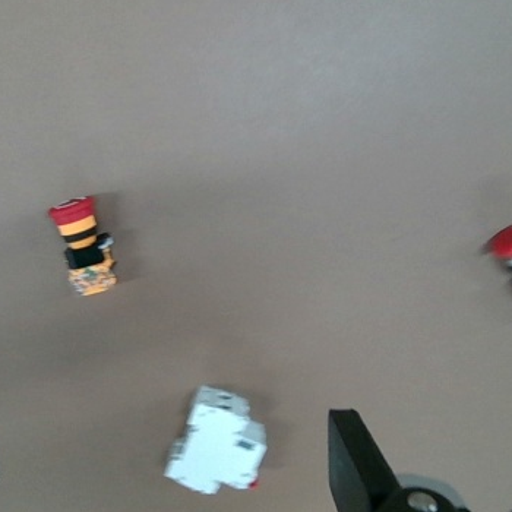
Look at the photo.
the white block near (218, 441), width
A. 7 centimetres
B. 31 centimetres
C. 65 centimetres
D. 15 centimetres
A.
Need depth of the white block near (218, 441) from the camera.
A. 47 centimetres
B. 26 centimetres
A.
